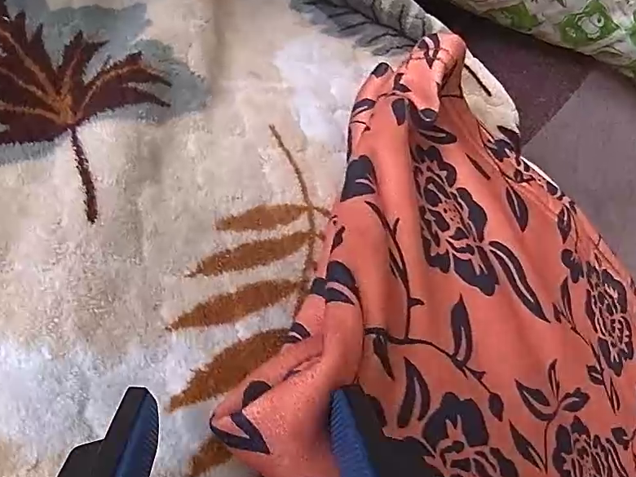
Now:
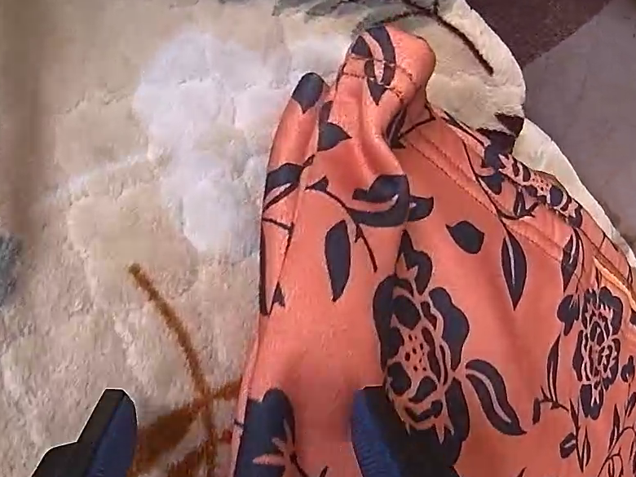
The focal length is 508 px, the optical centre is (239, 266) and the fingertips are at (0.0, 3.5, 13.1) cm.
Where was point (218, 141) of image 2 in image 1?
[321, 93]
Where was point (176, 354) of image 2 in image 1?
[292, 177]
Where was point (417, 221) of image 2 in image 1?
[445, 144]
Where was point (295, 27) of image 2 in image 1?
[364, 56]
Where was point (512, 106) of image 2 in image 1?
[508, 122]
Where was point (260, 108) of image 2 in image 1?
[344, 89]
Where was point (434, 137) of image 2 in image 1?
[459, 107]
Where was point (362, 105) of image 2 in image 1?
[419, 68]
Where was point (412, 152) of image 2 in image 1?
[444, 109]
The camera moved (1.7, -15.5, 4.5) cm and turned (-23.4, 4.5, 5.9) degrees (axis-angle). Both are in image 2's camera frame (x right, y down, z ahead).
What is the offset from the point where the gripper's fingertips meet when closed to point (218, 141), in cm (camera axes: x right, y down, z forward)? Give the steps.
Match in image 1: (321, 93)
Lens distortion: small
With the camera's turn undone = (321, 93) rotated by (23.4, -4.5, -5.9) degrees = (261, -199)
Disparity in y = -199 - 141 = -340 px
Pixels from centre = -199 - 266 = -465 px
Depth = (focal length × move down - pixels from centre × move ahead) / disparity = (508 × (-15.5) - (-465) × 4.5) / (-340) = (-7874 - (-2092.5)) / (-340) = -5781.5 / (-340) = 17.0 cm
Right of the camera = (x - centre x) × depth / focal length = (218 - 239) × 17.0 / 508 = -0.7 cm
Down from the camera = (y - centre y) × depth / focal length = (141 - 266) × 17.0 / 508 = -4.2 cm
Offset = (right, down, depth) - fingertips = (-0.7, -4.2, 17.0) - (0.0, 3.5, 13.1) = (-0.7, -7.7, 3.9) cm
Between the fingers? no
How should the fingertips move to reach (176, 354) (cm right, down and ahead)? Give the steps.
Match in image 1: (292, 177)
Lens distortion: small
With the camera's turn undone = (292, 177) rotated by (23.4, -4.5, -5.9) degrees = (234, -71)
Disparity in y = -71 - 354 = -425 px
Pixels from centre = -71 - 266 = -337 px
Depth = (focal length × move down - pixels from centre × move ahead) / disparity = (508 × (-15.5) - (-337) × 4.5) / (-425) = (-7874 - (-1516.5)) / (-425) = -6357.5 / (-425) = 15.0 cm
Right of the camera = (x - centre x) × depth / focal length = (176 - 239) × 15.0 / 508 = -1.9 cm
Down from the camera = (y - centre y) × depth / focal length = (354 - 266) × 15.0 / 508 = 2.6 cm
Offset = (right, down, depth) - fingertips = (-1.9, 2.6, 15.0) - (0.0, 3.5, 13.1) = (-1.9, -0.9, 1.9) cm
Between the fingers? no
